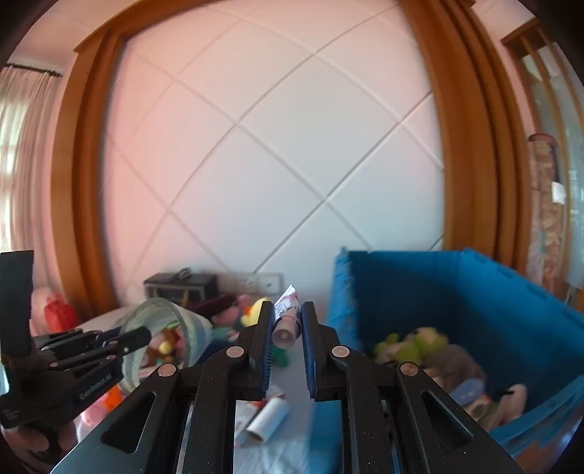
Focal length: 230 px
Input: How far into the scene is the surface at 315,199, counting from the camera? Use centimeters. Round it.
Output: ~74 centimeters
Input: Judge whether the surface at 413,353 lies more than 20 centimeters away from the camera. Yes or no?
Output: yes
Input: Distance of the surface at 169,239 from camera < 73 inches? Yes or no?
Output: yes
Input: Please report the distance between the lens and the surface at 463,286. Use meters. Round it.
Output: ~0.49 meters
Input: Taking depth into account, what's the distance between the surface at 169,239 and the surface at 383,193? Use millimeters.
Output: ~819 millimeters
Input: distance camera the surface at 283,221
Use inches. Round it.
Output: ~30 inches
